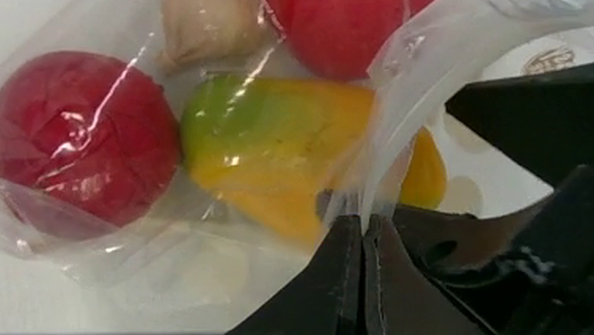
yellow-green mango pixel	column 272, row 145
